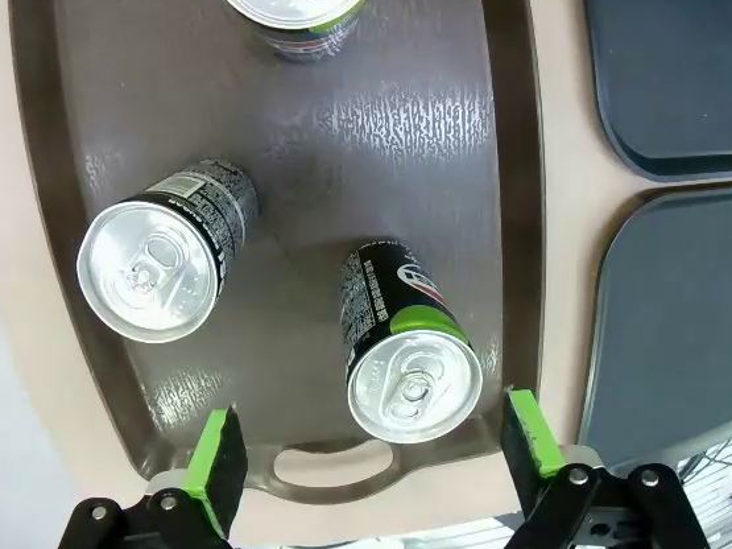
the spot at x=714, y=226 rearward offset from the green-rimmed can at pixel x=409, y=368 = 12 cm
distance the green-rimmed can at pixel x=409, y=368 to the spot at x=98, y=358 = 21 cm
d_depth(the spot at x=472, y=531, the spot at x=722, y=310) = 26 cm
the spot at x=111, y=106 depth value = 23 cm
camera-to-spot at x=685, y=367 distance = 34 cm
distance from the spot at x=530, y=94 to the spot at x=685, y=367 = 28 cm
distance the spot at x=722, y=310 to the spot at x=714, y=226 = 8 cm
